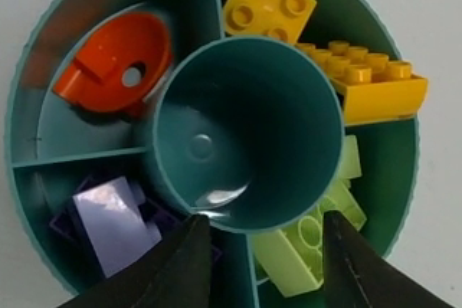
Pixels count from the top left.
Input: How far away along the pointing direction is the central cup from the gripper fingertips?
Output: 9.5 cm
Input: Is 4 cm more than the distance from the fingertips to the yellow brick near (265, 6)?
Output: nope
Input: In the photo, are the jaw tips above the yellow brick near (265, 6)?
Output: nope
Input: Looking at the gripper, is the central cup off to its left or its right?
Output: left
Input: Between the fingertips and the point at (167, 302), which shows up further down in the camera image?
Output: the point at (167, 302)
